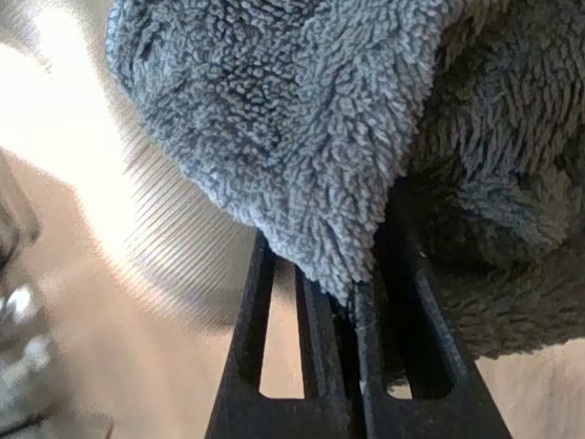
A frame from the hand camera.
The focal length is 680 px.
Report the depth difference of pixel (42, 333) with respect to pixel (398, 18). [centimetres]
Around 122.4 centimetres

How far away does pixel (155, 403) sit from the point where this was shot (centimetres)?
Around 84.3 centimetres

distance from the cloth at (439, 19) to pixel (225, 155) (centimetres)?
Around 3.8 centimetres

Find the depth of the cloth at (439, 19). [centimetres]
Around 9.9 centimetres

